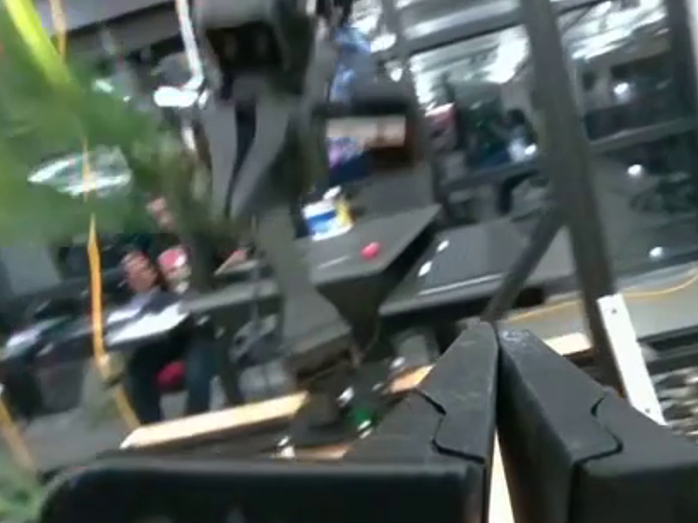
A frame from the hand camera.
**Question:** 100 centimeters: is the point at (683, 299) farther than that from the camera?
**Answer:** yes

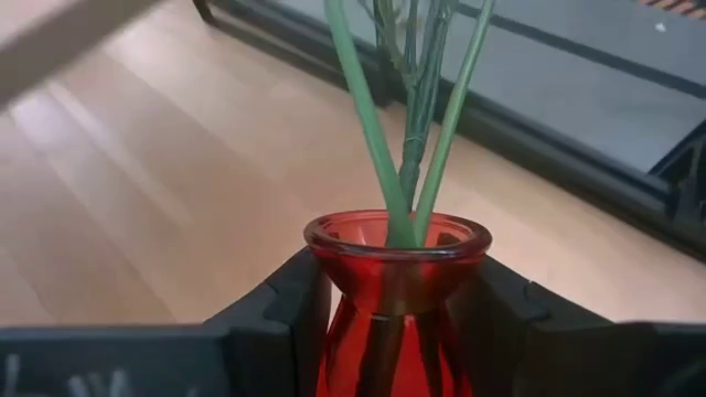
**Question:** 30 centimeters: is the point at (492, 126) farther than that from the camera?
**Answer:** no

